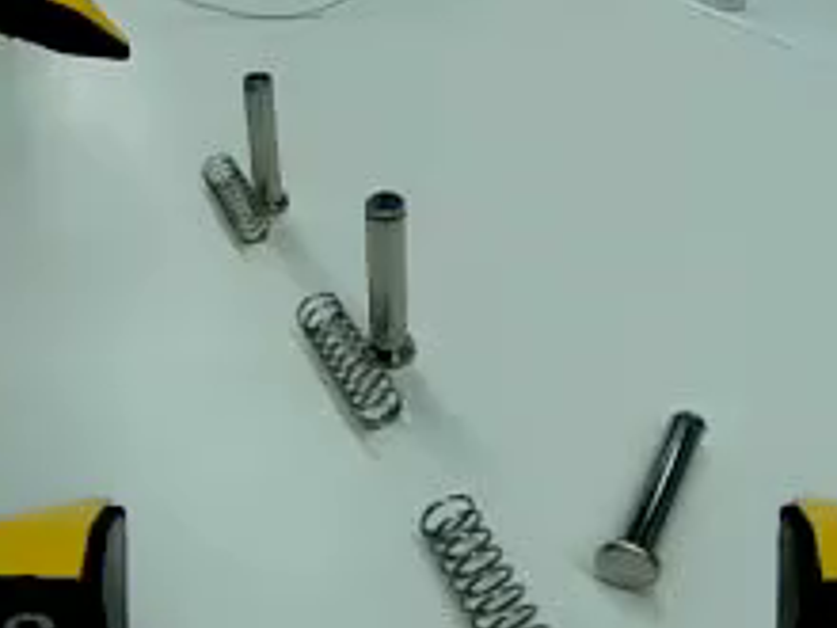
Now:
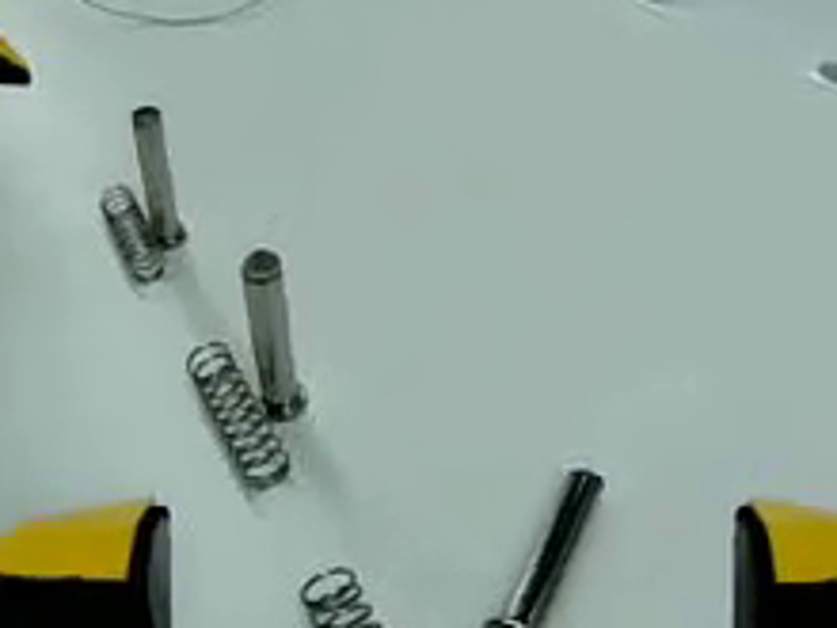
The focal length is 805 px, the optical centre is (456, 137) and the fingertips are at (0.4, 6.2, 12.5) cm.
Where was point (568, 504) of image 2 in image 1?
[675, 442]
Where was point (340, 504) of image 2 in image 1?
[452, 443]
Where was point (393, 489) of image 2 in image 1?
[500, 433]
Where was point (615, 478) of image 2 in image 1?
[714, 424]
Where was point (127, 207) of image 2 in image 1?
[230, 175]
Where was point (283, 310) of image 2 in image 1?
[400, 255]
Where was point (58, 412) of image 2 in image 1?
[155, 363]
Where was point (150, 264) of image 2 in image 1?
[254, 226]
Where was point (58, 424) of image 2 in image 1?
[154, 373]
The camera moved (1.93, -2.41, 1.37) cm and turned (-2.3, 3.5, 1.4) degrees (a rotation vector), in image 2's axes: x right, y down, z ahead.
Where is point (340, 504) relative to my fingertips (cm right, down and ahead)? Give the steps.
Same point in image 1: (452, 443)
Lens distortion: too large to triangulate
Depth by eye ≈ 20.7 cm
Right of the camera ≈ -3.2 cm
Down from the camera ≈ 10.3 cm
From the fingertips = (right, down, depth) − fingertips = (-3.2, 10.3, 20.7) − (0.4, 6.2, 12.5) = (-3.6, 4.1, 8.2) cm
Between the fingers? no
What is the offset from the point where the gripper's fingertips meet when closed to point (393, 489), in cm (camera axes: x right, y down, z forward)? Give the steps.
Same point in image 1: (500, 433)
Lens distortion: too large to triangulate
Depth by eye ≈ 21.2 cm
Right of the camera ≈ -1.8 cm
Down from the camera ≈ 10.0 cm
From the fingertips = (right, down, depth) − fingertips = (-1.8, 10.0, 21.2) − (0.4, 6.2, 12.5) = (-2.2, 3.8, 8.7) cm
Between the fingers? no
